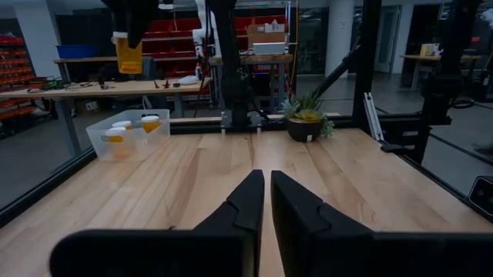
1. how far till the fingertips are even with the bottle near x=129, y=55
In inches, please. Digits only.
14.0
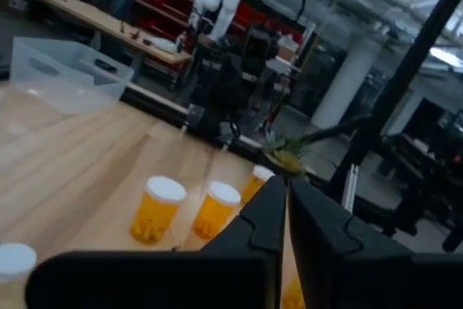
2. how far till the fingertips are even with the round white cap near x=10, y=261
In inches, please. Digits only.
2.4
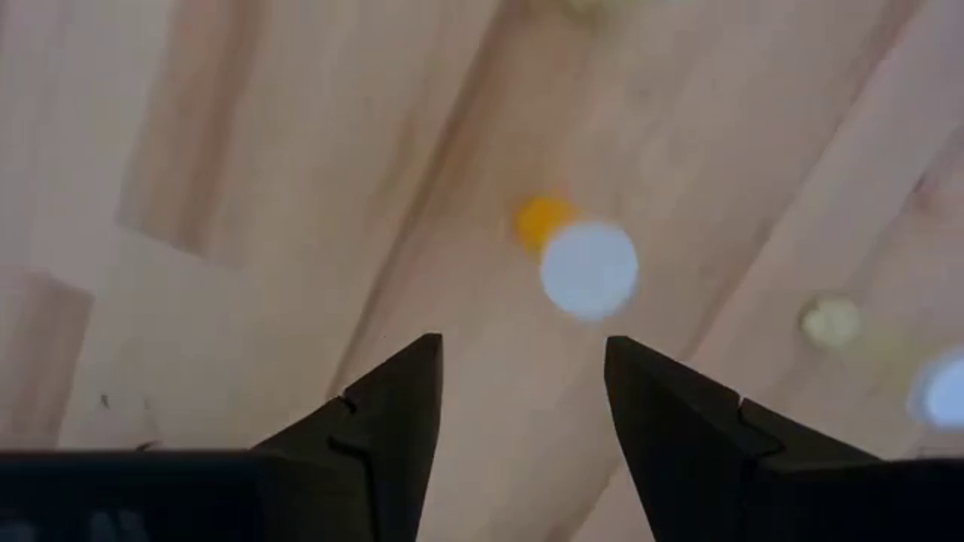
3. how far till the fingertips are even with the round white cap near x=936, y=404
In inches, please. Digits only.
4.9
